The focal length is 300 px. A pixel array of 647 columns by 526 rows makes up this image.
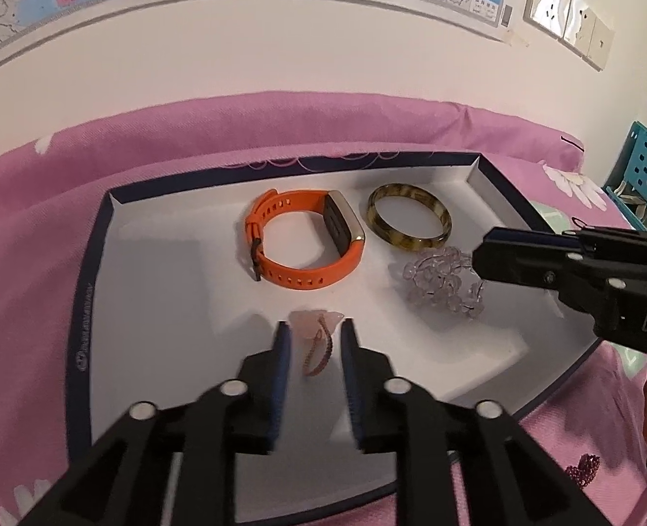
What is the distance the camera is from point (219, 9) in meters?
0.167

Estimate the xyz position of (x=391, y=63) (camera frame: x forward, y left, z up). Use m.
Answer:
(0.243, -0.068, 0.192)

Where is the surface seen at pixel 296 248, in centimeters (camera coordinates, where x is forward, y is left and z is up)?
(17.6, 1.5, 0.8)

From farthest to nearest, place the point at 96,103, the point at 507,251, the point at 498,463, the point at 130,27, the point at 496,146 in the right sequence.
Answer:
the point at 496,146, the point at 96,103, the point at 130,27, the point at 507,251, the point at 498,463

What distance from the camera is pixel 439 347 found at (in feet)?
0.486

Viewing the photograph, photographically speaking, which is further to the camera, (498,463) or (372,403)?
(372,403)

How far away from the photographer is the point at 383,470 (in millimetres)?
107

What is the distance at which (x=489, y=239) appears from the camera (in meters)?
0.124

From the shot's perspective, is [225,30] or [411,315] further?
[225,30]

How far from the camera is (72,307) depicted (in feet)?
0.337

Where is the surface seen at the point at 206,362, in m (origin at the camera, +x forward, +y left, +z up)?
(0.128, 0.054, -0.046)

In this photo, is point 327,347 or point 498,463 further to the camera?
point 327,347

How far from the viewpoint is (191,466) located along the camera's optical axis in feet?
0.166

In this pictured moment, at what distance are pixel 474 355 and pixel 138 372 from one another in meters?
0.172

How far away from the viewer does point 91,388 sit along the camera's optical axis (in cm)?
9.4

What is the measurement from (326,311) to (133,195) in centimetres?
14.1

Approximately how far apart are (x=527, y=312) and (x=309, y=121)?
232 millimetres

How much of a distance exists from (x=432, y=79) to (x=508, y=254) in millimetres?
244

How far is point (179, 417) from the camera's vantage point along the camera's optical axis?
70mm

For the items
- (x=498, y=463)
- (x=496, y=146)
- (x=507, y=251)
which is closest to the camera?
(x=498, y=463)

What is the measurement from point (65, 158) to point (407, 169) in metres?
0.299

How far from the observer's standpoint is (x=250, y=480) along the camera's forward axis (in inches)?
3.86

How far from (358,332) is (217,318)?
0.230 ft
